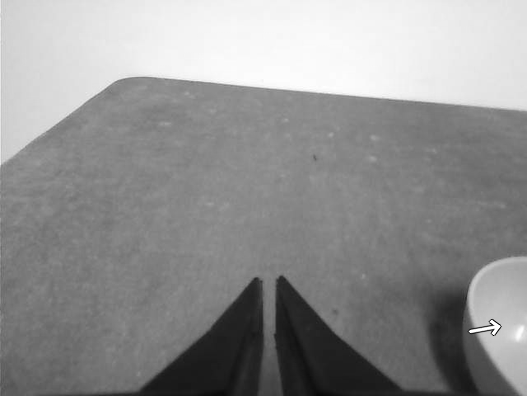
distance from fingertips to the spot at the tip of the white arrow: 202 millimeters
